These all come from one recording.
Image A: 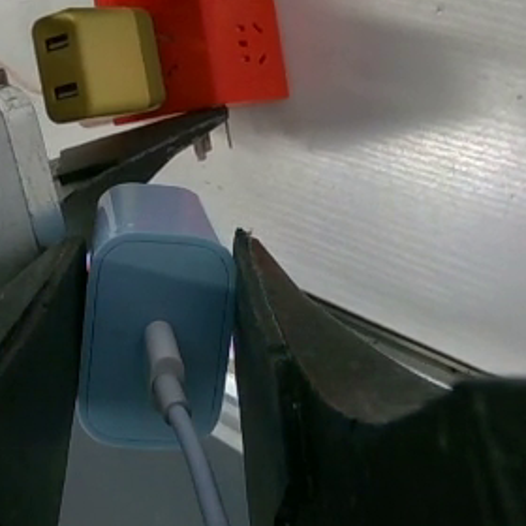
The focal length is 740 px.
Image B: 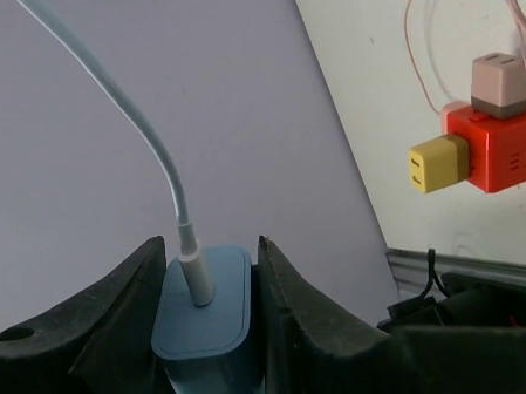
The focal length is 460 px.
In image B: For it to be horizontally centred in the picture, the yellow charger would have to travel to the left.
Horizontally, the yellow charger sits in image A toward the left.
